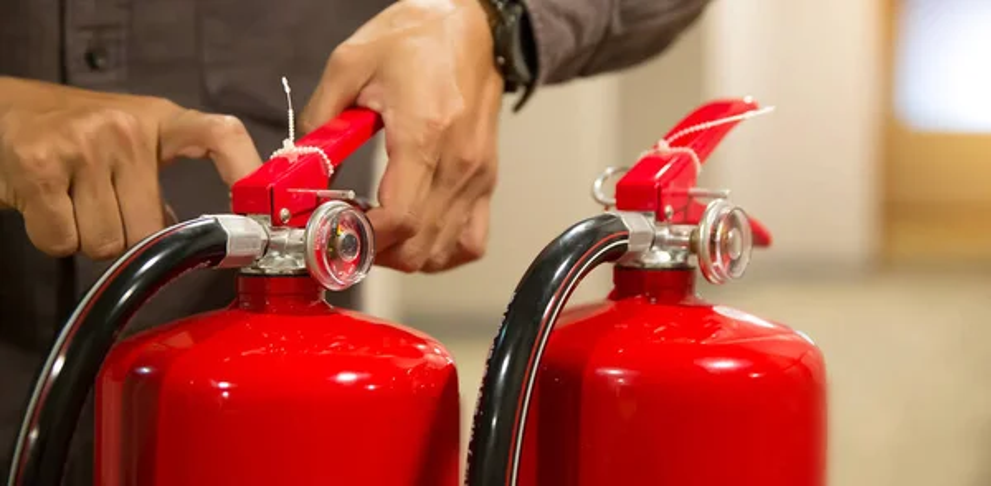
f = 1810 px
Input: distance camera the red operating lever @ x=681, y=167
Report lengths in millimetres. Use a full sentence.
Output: The red operating lever @ x=681, y=167 lies at roughly 880 millimetres from the camera.
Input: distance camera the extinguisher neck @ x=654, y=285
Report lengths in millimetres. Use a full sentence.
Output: The extinguisher neck @ x=654, y=285 lies at roughly 870 millimetres from the camera.
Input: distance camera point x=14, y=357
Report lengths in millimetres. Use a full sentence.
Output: Point x=14, y=357 lies at roughly 1047 millimetres from the camera.
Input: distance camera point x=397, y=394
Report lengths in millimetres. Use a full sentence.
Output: Point x=397, y=394 lies at roughly 766 millimetres from the camera.
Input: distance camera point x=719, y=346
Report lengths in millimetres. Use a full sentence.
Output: Point x=719, y=346 lies at roughly 814 millimetres from the camera.
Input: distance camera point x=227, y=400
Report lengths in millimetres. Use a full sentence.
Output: Point x=227, y=400 lies at roughly 742 millimetres from the camera.
